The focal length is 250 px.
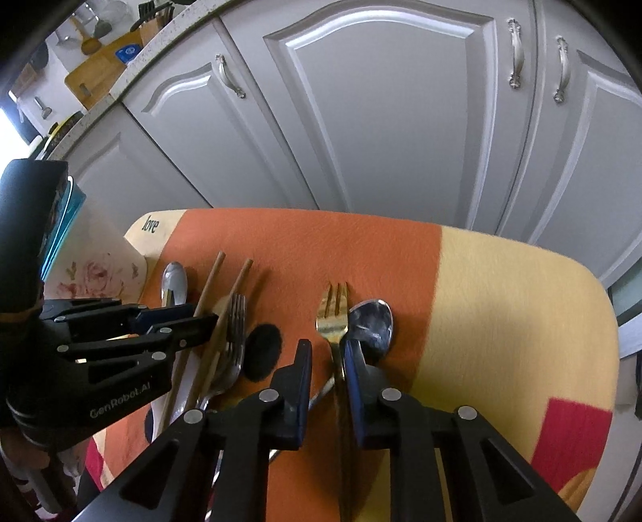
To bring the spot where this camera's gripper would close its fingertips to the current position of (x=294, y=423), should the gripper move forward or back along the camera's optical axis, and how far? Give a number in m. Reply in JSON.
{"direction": "back", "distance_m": 0.061}

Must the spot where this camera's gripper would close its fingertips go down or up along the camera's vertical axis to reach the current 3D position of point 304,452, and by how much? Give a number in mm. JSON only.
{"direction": "down", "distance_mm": 54}

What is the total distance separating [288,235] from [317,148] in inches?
13.76

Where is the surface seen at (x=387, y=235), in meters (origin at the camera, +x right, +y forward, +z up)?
(0.042, 0.153, 0.032)

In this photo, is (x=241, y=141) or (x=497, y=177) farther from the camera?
(x=241, y=141)

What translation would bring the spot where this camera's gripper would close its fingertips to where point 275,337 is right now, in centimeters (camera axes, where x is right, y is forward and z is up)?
(-3.0, 1.8, 0.5)

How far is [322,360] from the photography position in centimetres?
13.2

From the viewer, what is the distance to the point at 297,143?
0.443 m

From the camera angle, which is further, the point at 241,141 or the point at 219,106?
the point at 241,141

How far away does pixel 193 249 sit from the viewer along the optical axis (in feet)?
0.693

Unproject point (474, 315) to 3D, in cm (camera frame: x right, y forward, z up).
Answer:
(8.2, 11.6, -1.6)

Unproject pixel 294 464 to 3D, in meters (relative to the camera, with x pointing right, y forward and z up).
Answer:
(-0.016, 0.110, -0.099)

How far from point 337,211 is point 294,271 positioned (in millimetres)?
493

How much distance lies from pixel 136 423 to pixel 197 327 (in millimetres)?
135

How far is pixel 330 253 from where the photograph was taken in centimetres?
16.1

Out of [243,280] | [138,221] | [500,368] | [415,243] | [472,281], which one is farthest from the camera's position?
[138,221]

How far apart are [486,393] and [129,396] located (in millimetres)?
160

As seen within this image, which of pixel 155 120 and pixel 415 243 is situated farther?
pixel 155 120

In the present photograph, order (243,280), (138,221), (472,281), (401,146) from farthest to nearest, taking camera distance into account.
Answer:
1. (401,146)
2. (138,221)
3. (243,280)
4. (472,281)

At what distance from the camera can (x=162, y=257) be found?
0.227 metres

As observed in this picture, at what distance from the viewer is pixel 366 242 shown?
15.6 centimetres

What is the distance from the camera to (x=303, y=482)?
0.341ft

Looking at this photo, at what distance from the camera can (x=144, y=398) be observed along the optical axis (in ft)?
0.233

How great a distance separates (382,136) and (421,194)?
15.1 centimetres

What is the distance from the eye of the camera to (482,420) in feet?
0.198

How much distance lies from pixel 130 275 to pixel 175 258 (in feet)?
0.189

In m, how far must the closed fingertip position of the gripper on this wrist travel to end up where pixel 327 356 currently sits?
0.004
